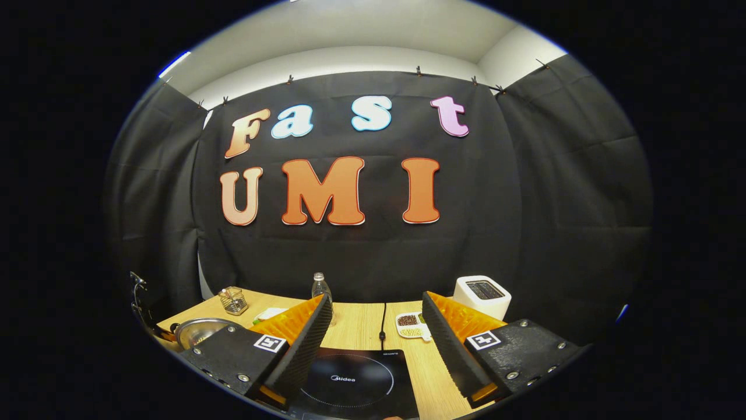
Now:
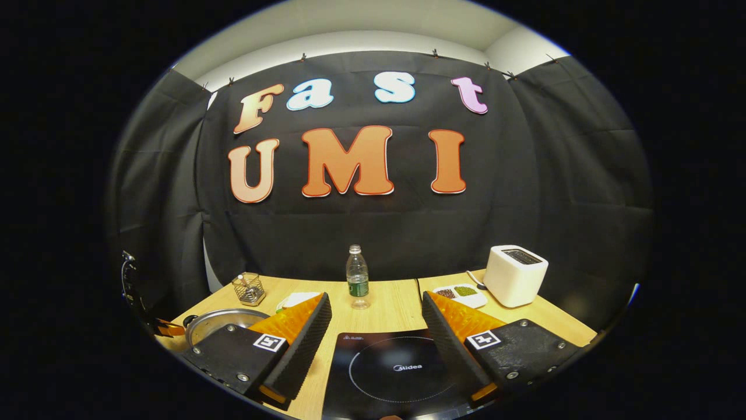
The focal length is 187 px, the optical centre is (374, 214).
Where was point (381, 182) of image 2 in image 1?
[353, 213]
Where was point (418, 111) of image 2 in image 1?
[393, 138]
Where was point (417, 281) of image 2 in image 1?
[385, 305]
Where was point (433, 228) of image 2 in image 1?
[404, 256]
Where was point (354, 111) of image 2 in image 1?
[331, 140]
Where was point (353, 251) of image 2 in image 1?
[317, 278]
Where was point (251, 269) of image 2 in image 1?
[239, 283]
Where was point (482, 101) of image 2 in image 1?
[463, 122]
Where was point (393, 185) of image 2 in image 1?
[364, 216]
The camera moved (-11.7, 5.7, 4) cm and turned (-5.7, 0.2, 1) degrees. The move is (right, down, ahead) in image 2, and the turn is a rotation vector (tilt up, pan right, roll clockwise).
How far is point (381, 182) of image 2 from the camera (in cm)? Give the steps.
Same point in image 1: (353, 213)
Lens distortion: small
Corrected for the turn = (353, 213) rotated by (5.7, -0.2, -1) degrees = (352, 195)
Parallax in x = 352 - 381 = -29 px
Pixels from centre = 352 - 374 = -22 px
Depth = (focal length * move right - pixels from centre * move ahead) / parallax = (187 * (-11.7) - (-22) * 4) / (-29) = (-2187.9 - (-88)) / (-29) = -2099.9 / (-29) = 72.4 cm
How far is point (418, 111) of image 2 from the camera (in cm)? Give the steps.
Same point in image 1: (393, 138)
Lens distortion: too large to triangulate
Depth by eye: about 68.7 cm
